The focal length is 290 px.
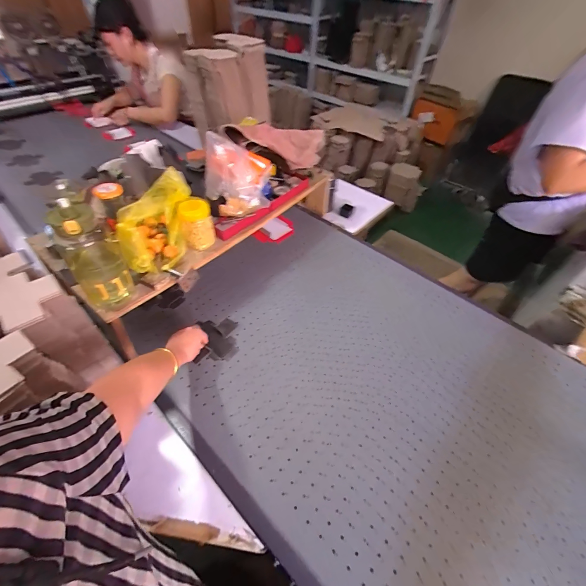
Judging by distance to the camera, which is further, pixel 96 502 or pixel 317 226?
pixel 317 226

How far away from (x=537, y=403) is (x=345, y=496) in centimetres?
53.2

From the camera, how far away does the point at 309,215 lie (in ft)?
3.945

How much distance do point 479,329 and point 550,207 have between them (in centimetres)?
56.7

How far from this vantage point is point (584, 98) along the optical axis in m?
0.736

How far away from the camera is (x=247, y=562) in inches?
38.54

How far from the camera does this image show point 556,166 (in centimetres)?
83.0

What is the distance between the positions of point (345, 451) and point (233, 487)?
9.45 inches

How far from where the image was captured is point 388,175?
2.653 m

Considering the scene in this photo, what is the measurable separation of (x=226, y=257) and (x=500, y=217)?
1.055 metres

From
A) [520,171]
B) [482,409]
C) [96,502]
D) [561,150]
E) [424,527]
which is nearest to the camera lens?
[96,502]

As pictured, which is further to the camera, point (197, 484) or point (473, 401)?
point (473, 401)

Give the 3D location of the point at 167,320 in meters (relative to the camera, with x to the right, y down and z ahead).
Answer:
(-0.362, 0.080, 0.843)

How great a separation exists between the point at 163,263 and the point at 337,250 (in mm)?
603

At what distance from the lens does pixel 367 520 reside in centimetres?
54.5

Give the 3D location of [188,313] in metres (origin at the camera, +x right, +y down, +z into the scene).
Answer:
(-0.309, 0.062, 0.862)

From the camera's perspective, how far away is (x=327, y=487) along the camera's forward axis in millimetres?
577

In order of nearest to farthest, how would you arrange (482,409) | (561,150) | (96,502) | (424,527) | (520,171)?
(96,502)
(424,527)
(482,409)
(561,150)
(520,171)

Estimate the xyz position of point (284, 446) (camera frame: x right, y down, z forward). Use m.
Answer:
(-0.017, 0.328, 0.622)

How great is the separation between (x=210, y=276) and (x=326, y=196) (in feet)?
1.803

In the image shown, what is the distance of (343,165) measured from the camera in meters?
2.554

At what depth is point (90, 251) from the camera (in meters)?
0.640

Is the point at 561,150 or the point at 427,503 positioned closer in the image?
the point at 427,503
